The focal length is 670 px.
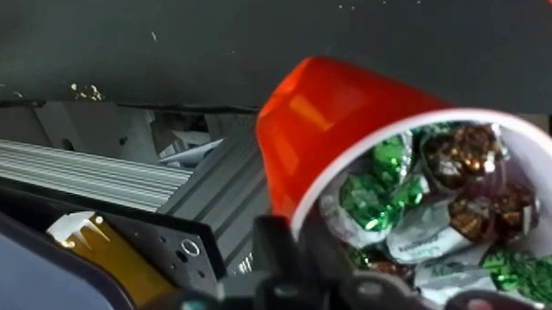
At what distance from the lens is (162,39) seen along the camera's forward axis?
485mm

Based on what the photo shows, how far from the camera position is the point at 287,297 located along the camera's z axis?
12.6cm

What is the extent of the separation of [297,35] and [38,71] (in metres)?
0.289

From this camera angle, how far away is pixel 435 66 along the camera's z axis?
0.390 metres

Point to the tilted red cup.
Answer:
[347, 117]

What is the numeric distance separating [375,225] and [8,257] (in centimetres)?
44.8

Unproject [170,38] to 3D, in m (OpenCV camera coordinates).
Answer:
(-0.077, -0.085, 0.482)

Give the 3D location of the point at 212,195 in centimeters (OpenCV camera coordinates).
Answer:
(-4.7, 3.0, 48.8)

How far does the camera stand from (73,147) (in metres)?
0.641

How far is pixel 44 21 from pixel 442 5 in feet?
1.090

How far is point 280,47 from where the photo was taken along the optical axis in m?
0.436

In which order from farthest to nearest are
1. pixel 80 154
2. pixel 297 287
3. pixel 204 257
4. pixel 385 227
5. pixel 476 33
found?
pixel 80 154 → pixel 204 257 → pixel 476 33 → pixel 385 227 → pixel 297 287

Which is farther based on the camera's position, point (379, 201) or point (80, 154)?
point (80, 154)

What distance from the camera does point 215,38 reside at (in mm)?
460

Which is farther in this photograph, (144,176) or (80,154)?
(80,154)

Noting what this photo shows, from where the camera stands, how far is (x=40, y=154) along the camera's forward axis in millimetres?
626

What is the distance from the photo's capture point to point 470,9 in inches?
14.19

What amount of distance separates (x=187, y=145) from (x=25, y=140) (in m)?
0.230
